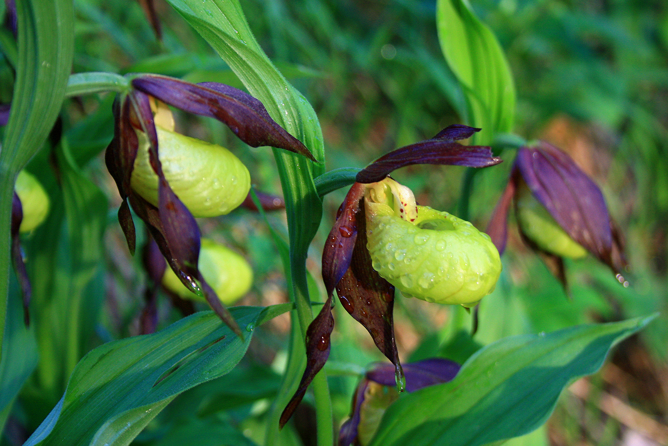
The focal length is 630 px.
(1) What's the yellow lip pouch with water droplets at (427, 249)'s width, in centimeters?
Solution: 1.9 centimeters.
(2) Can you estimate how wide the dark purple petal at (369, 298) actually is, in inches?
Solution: 0.5 inches.
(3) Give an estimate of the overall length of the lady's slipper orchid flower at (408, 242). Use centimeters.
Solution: 7.6 centimeters.
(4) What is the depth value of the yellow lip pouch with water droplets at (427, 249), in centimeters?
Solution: 13.3 centimeters.
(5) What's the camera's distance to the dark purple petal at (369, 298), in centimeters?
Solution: 14.5 centimeters.
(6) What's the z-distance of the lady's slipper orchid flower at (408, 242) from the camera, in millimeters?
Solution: 134 millimeters.
